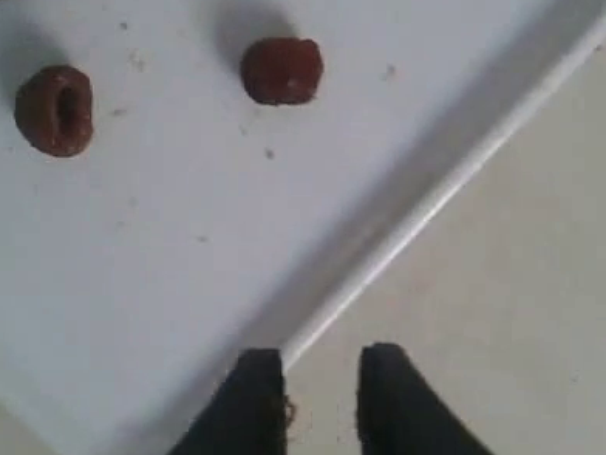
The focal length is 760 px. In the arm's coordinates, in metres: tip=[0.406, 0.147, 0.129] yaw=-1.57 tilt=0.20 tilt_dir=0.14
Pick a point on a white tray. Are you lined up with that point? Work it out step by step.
White tray: pixel (98, 283)
Going straight down, the gripper lands at: (318, 223)
Offset right in the image ≈ -0.076 m
Offset up in the image ≈ -0.023 m
Image right, in the arm's axes = (cos(yaw), sin(yaw)) = (cos(-1.57), sin(-1.57)) = (0.001, -1.000)
Image up, in the arm's axes = (-sin(yaw), cos(yaw)) = (1.000, 0.001)
Move = offset right · image right + offset up · image up = -0.076 · (0.001, -1.000) + (-0.023) · (1.000, 0.001) = (-0.023, 0.076) m
Goal = tip + move = (0.406, 0.147) + (-0.023, 0.076) = (0.383, 0.223) m
Length of the move = √((-0.023)² + 0.076²) = 0.079 m
Lined up (within 0.02 m)? 0.079 ≥ 0.02, so no
